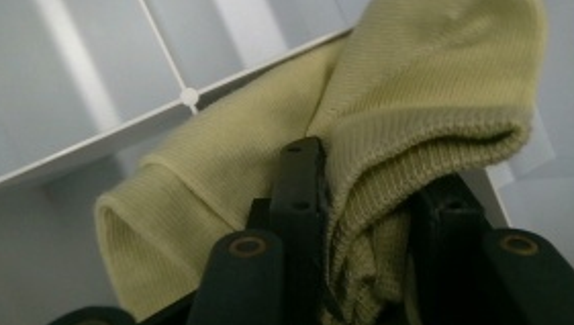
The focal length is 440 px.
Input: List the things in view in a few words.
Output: Yellow-green ribbed fabric item, black gripper, pale plastic surface
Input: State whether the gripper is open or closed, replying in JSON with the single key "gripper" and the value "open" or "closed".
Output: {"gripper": "closed"}
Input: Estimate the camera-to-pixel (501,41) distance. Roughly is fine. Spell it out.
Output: eight centimetres
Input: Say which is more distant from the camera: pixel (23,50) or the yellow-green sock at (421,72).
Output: pixel (23,50)
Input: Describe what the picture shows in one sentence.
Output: A black gripper holds a yellow-green ribbed fabric item, possibly a sock, pinched between its fingers in front of a pale plastic surface with raised ridges.
